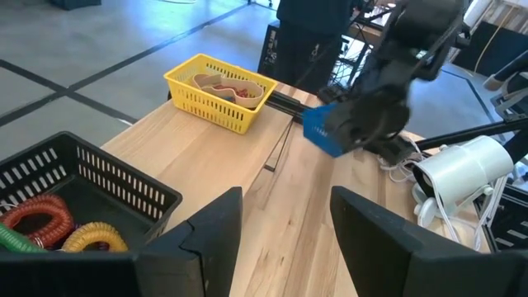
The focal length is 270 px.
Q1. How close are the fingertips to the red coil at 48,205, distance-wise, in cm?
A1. The red coil at 48,205 lies roughly 26.7 centimeters from the fingertips.

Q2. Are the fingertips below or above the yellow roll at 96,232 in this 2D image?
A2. In the 2D image, the fingertips are above the yellow roll at 96,232.

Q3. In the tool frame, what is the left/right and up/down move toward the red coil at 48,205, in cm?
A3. Aligning the claw with the red coil at 48,205 in the gripper frame takes 22.1 centimeters left and 8.1 centimeters down.

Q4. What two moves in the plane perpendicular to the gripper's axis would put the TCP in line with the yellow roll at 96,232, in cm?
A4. The alignment correction needed for the yellow roll at 96,232 in the gripper's frame is 16.3 centimeters left and 9.4 centimeters down.

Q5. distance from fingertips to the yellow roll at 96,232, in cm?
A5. From the end effector fingertips to the yellow roll at 96,232 it is 21.4 centimeters.

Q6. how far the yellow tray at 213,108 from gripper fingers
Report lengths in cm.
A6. The yellow tray at 213,108 is located 31.9 centimeters from the end effector's fingertips.

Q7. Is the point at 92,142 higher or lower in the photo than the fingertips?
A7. The point at 92,142 is higher in the photo.

